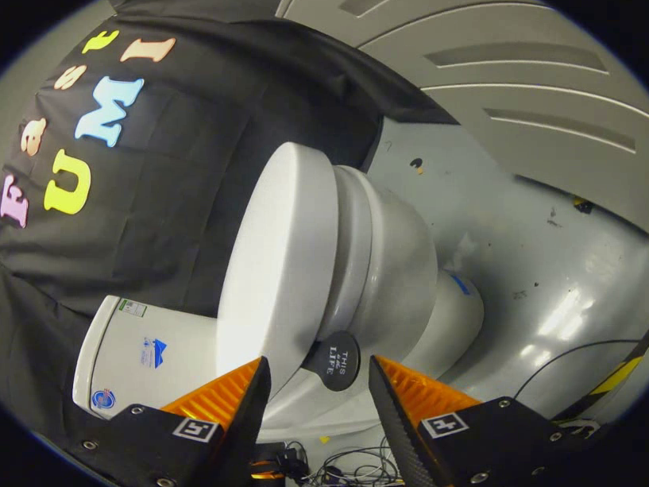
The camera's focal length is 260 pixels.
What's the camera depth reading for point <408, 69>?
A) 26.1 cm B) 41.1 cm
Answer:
A)
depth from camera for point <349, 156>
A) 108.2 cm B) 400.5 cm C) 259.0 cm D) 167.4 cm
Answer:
A)
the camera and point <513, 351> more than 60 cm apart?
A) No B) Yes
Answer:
A)
